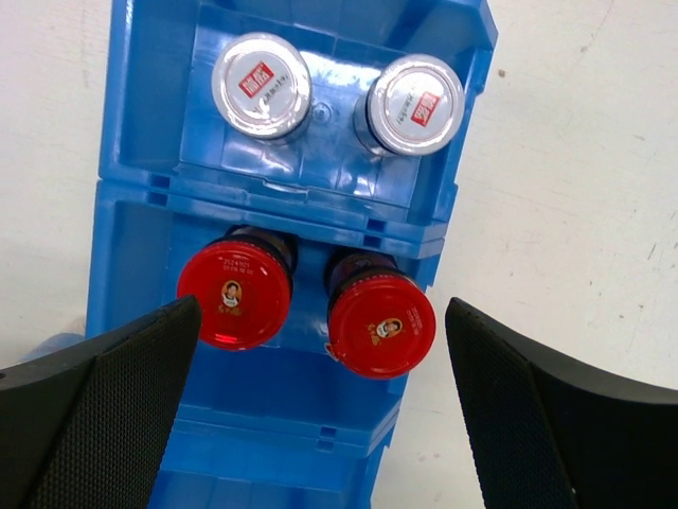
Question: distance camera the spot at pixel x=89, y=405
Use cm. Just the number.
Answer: 8.5

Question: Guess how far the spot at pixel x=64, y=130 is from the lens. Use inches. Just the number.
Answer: 13.5

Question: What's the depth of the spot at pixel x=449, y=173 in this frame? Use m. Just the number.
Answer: 0.320

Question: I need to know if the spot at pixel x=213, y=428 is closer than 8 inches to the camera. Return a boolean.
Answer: false

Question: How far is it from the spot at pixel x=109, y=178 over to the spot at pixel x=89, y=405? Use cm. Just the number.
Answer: 20.0

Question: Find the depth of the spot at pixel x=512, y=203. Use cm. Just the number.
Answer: 38.1

